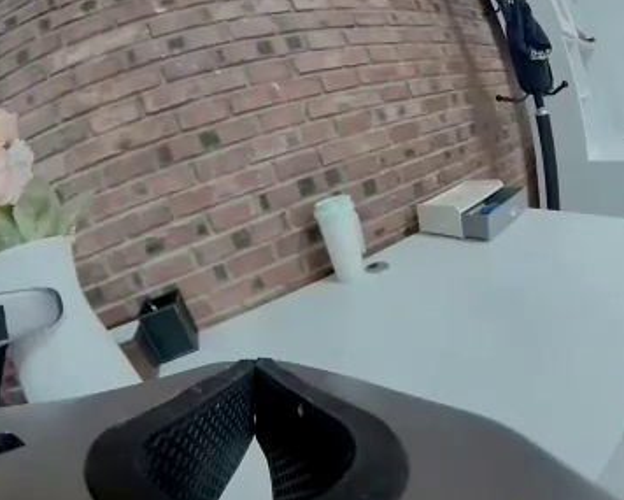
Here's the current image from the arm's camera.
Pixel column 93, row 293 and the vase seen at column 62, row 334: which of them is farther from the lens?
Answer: pixel column 93, row 293
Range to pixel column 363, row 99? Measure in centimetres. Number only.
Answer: 66.4
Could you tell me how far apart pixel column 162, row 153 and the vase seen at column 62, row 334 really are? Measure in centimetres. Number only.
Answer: 46.8
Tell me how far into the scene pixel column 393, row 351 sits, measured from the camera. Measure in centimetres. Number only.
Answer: 39.7
